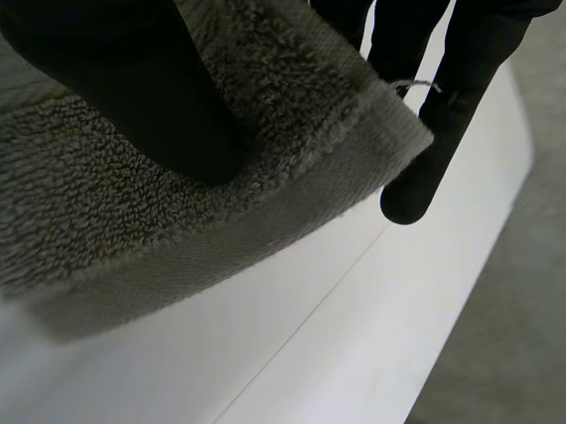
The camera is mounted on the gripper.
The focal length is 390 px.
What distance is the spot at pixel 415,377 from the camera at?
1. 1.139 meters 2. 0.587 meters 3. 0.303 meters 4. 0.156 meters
3
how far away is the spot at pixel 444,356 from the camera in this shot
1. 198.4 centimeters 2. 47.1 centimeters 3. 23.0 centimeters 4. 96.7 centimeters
4
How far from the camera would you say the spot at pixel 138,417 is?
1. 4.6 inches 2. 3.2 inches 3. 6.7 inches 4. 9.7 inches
3
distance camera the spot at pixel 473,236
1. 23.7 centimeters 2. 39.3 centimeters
2
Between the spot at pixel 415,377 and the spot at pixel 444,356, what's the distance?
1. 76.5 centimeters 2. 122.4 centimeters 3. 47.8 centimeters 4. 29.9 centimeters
1
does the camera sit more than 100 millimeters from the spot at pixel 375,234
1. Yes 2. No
1
